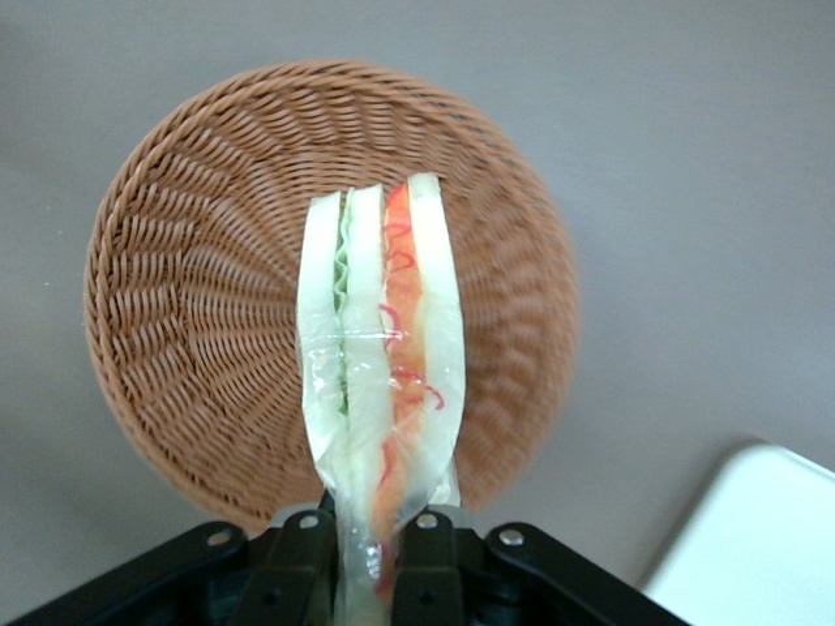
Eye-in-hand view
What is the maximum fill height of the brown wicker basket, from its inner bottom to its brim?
4.6 cm
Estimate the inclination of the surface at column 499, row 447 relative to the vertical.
32°
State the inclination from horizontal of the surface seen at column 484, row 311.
11°
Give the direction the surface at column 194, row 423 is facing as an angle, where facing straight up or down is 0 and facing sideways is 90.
58°
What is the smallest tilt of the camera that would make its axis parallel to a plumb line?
9°
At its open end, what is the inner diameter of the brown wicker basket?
26.8 cm
